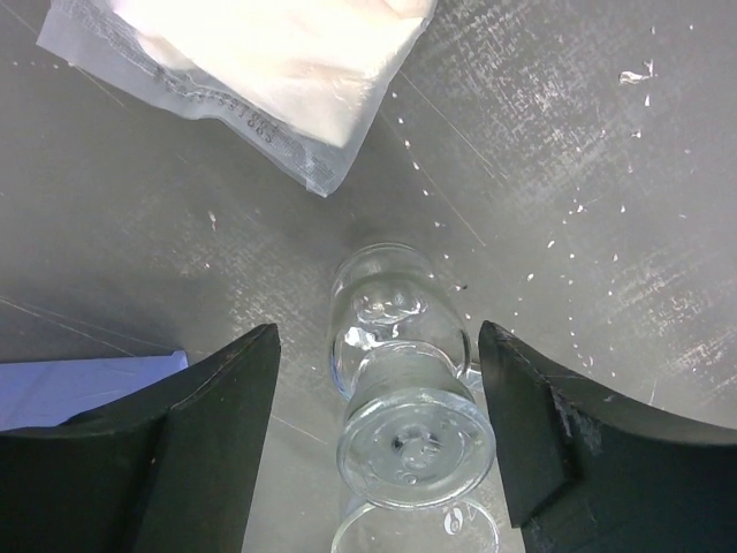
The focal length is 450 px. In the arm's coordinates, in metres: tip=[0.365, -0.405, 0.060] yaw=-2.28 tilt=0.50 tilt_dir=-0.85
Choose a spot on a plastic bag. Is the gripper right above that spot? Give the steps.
Plastic bag: pixel (305, 103)
Going straight down, the gripper lands at: (377, 335)
Offset right in the picture ≈ -0.021 m
Offset up in the picture ≈ 0.072 m
Picture right, in the arm's axes = (cos(yaw), sin(yaw)) = (cos(-2.28), sin(-2.28)) = (-0.651, -0.759)
Picture up, in the arm's axes = (-sin(yaw), cos(yaw)) = (0.759, -0.651)
Move = offset right * picture right + offset up * picture up = -0.021 * (-0.651, -0.759) + 0.072 * (0.759, -0.651) = (0.068, -0.031) m
Target = tip + move = (0.365, -0.405) + (0.068, -0.031) = (0.433, -0.436) m
Length of the move = sqrt(0.068^2 + (-0.031)^2) = 0.075 m
Lined up (within 0.02 m)? 0.075 >= 0.02, so no
